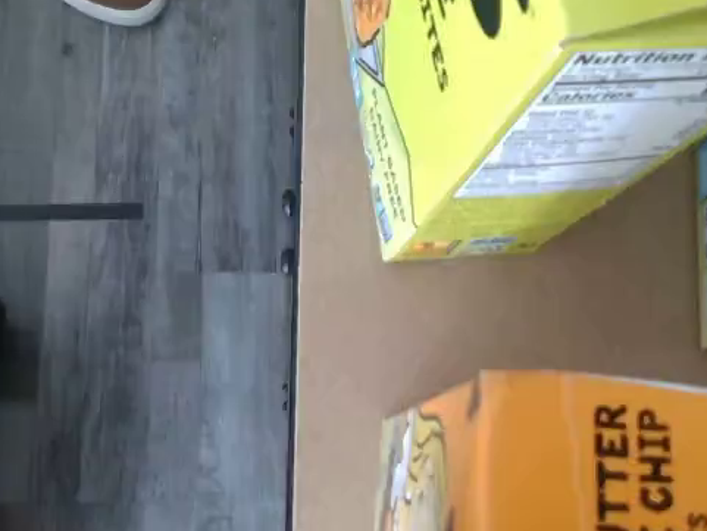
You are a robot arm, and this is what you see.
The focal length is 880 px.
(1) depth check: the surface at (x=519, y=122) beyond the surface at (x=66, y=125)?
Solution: No.
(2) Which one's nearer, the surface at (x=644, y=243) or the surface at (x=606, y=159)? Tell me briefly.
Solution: The surface at (x=606, y=159) is closer to the camera.
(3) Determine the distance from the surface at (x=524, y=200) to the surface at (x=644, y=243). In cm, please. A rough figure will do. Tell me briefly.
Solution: Close to 9 centimetres.
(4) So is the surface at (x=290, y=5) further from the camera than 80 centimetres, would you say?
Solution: Yes.
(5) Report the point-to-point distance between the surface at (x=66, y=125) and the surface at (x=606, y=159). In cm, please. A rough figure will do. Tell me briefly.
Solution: My estimate is 93 centimetres.
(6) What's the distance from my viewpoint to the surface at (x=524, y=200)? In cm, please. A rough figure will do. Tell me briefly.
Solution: Roughly 21 centimetres from the viewpoint.
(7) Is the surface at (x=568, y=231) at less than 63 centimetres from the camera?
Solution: Yes.
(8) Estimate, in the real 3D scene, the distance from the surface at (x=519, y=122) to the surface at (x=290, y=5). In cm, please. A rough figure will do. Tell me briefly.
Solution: It's about 96 centimetres.
